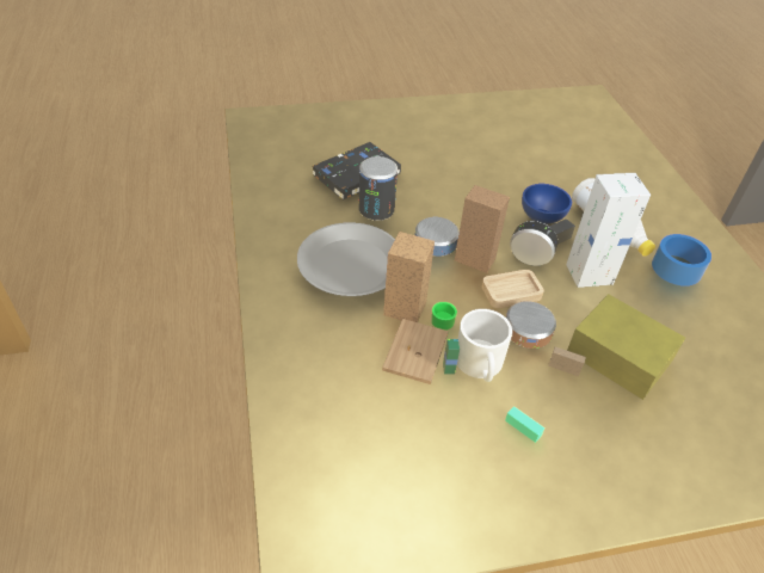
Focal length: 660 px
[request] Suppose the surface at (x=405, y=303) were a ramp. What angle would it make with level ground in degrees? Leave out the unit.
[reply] 90
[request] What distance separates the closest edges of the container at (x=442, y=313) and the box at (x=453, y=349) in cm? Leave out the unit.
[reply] 7.2
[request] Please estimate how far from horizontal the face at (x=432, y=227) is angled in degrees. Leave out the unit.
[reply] 0
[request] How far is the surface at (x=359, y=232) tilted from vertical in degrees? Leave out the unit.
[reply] 49
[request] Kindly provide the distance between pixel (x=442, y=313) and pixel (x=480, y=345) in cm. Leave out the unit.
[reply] 15.5
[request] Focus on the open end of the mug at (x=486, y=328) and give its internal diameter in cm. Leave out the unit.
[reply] 7.3
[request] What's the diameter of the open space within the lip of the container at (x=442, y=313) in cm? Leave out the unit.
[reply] 3.5
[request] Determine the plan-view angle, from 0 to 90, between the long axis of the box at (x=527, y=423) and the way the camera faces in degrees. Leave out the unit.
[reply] 50
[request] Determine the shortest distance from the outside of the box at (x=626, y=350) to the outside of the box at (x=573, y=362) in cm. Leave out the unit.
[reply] 1.8
